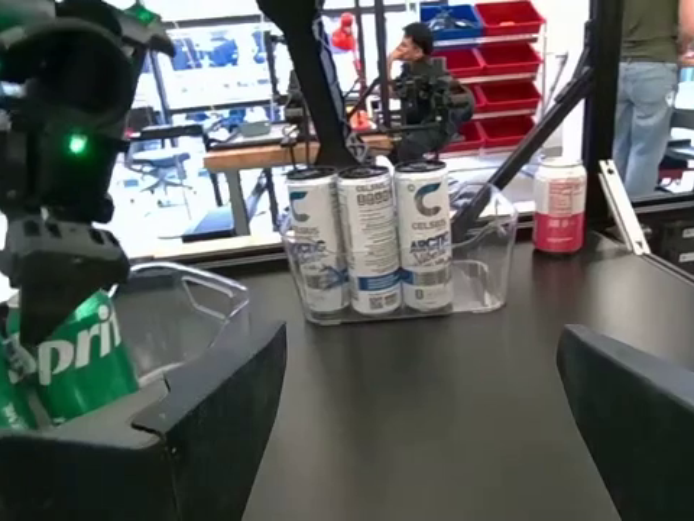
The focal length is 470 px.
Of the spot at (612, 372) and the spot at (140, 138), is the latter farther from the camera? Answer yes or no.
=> Yes
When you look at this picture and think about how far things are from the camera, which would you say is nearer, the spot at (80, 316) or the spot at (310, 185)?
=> That's the spot at (80, 316).
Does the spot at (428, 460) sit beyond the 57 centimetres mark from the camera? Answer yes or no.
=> No
